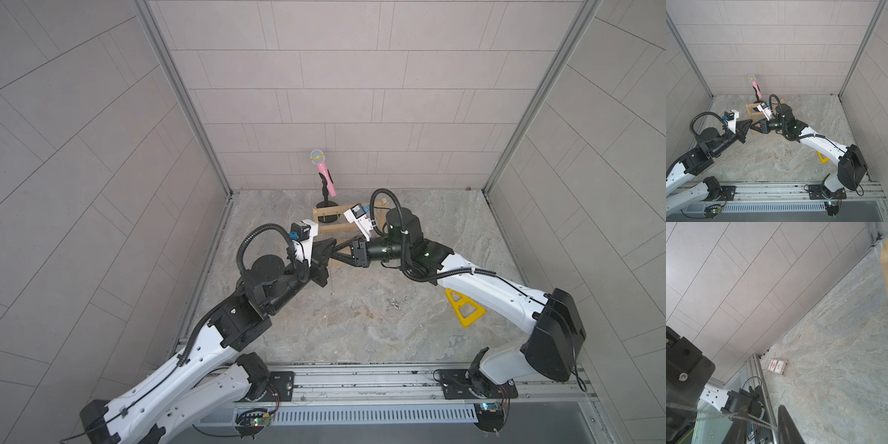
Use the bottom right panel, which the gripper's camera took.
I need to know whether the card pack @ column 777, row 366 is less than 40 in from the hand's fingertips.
Yes.
